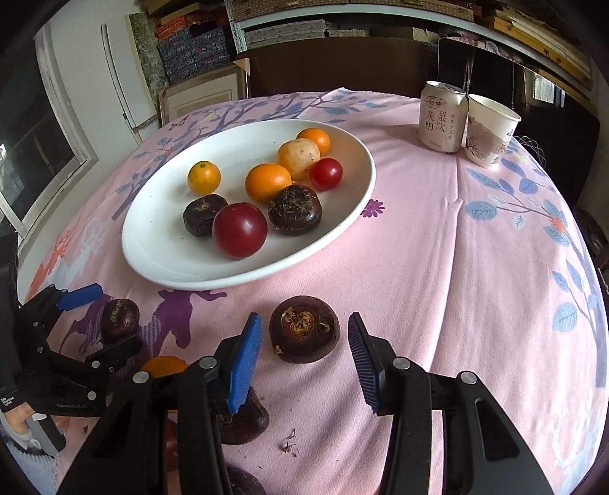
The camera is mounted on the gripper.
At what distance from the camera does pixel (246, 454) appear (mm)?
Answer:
The depth is 100 mm.
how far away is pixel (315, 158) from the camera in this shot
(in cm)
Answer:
I'd say 20.4 cm.
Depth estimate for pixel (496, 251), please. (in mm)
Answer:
149 mm from the camera.
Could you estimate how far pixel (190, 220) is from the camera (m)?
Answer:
Roughly 0.181 m from the viewpoint.
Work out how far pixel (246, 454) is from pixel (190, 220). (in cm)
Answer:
That's roughly 18.1 cm.
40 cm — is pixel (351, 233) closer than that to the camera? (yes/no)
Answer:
Yes.
